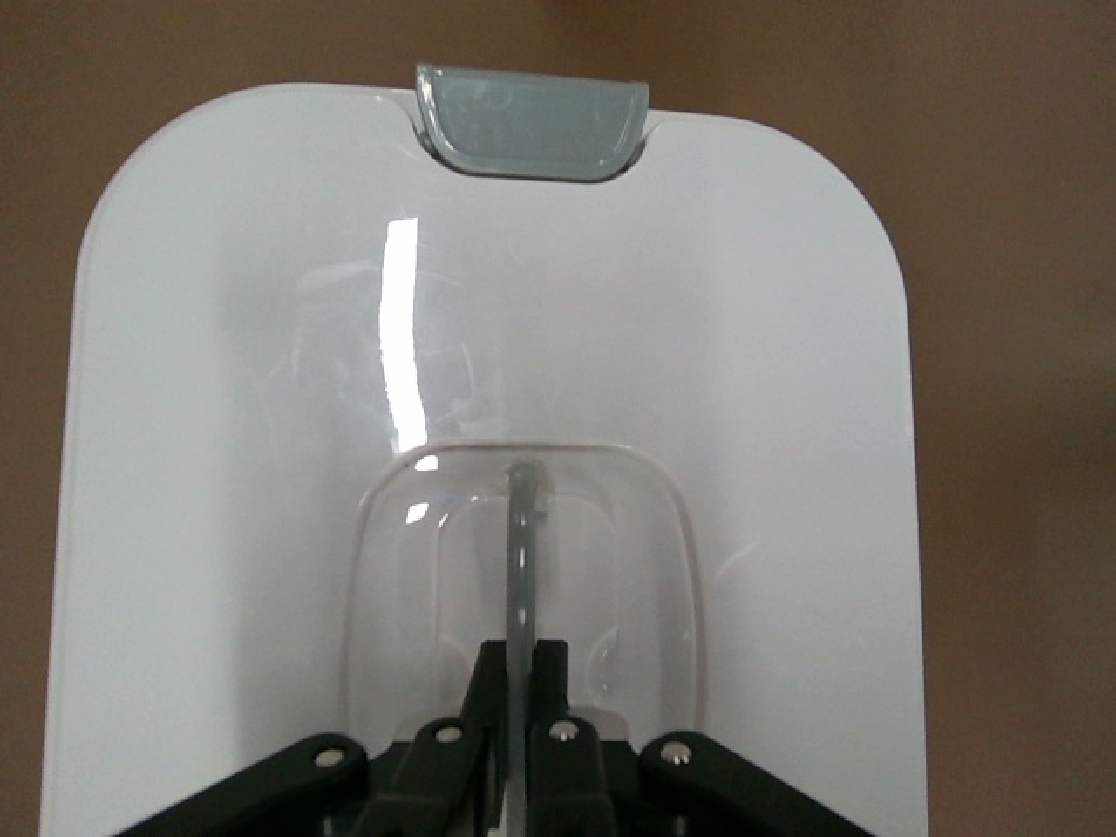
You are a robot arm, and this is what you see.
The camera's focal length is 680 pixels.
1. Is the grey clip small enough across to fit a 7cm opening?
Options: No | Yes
Yes
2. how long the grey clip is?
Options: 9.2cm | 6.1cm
6.1cm
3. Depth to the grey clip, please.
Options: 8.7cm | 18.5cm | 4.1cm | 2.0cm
18.5cm
